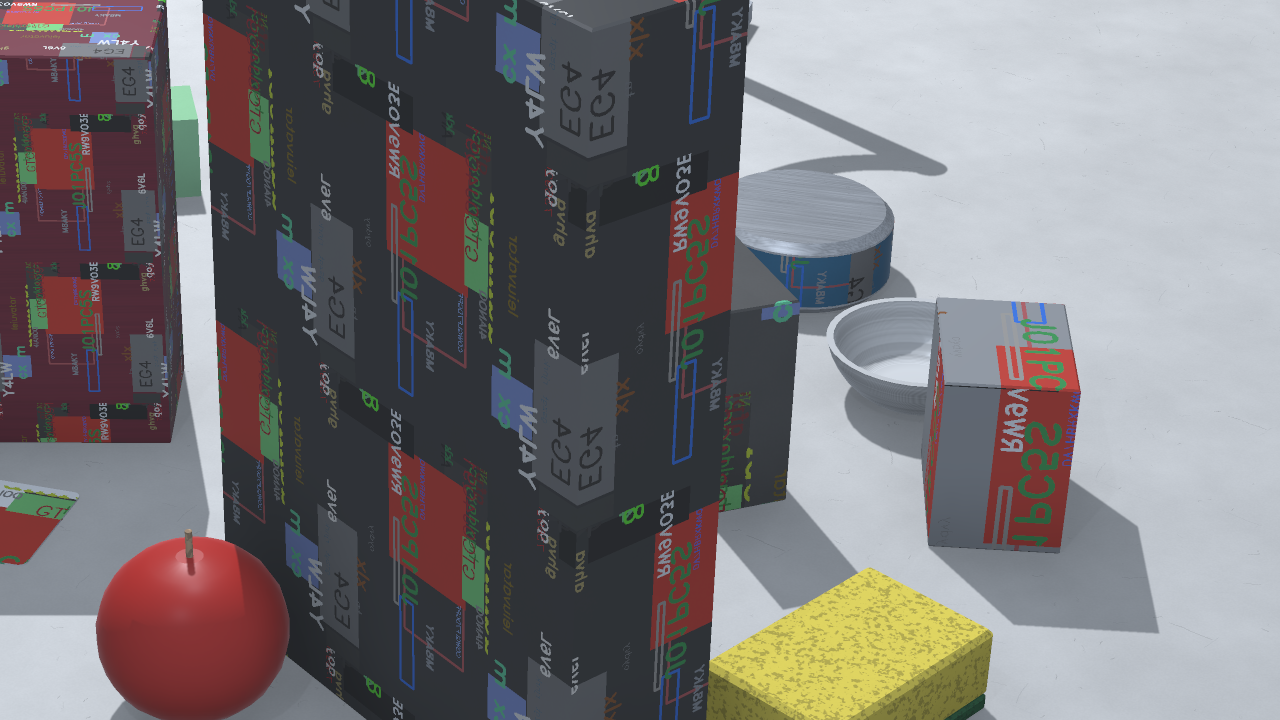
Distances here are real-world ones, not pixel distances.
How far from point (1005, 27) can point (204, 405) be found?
591 mm

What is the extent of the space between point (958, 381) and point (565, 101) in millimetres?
317

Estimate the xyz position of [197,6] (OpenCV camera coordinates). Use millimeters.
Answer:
(-245, -196, 1537)

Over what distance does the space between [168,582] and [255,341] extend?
0.087m

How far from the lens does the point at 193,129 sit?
1311 millimetres

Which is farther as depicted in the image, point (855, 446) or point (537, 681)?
point (855, 446)

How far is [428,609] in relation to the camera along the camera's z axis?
0.914m

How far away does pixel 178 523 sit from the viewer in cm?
107.6

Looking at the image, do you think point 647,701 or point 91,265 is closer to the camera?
point 647,701

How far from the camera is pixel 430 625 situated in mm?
916

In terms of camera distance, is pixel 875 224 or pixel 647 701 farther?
pixel 875 224

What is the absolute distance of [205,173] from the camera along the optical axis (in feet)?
4.431

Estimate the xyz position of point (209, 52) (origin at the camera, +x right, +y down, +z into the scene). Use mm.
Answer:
(-142, -101, 915)

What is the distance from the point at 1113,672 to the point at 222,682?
1.059 ft

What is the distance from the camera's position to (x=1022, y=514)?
107.2 centimetres

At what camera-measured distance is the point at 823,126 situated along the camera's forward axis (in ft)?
4.680

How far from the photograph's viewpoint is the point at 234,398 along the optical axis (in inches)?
38.29
